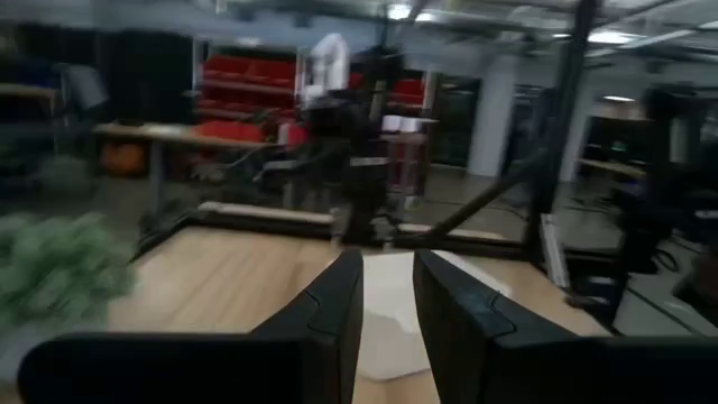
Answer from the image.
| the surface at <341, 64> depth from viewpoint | 2.5 m |
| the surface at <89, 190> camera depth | 3.7 m |
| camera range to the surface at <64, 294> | 0.3 m |
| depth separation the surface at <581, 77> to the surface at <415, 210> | 3.2 m |
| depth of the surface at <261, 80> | 3.7 m |
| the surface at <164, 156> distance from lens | 3.5 m |
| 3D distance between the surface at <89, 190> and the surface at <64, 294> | 4.2 m |
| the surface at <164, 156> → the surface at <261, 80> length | 1.2 m |
